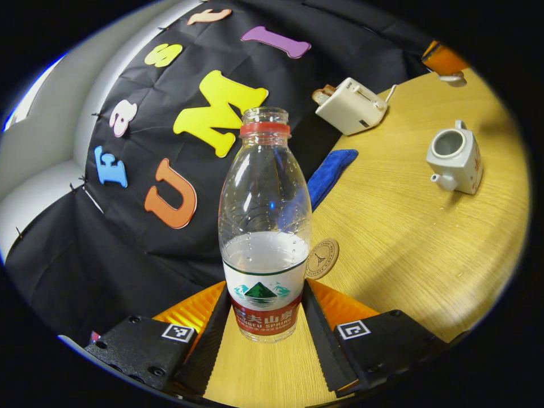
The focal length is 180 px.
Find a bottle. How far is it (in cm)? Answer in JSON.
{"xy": [264, 207], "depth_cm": 8.9}
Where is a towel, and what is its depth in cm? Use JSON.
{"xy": [325, 177], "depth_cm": 50.5}
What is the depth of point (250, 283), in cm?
9.3
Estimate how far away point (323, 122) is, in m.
0.572
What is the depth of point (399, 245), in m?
0.180
